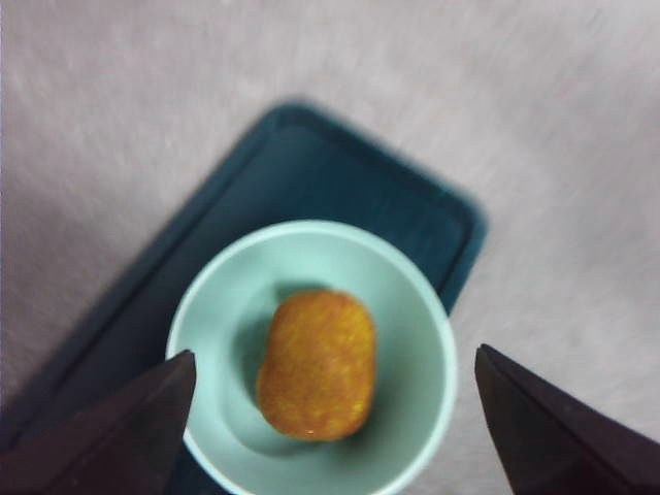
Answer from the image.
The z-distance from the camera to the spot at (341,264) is 25 centimetres.
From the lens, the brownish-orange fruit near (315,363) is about 21 centimetres away.
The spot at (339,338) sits 21 centimetres from the camera.
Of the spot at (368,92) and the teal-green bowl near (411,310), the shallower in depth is the teal-green bowl near (411,310).
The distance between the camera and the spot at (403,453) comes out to 20 centimetres.
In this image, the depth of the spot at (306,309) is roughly 22 centimetres.
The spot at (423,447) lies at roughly 20 centimetres from the camera.
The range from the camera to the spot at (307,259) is 25 centimetres.
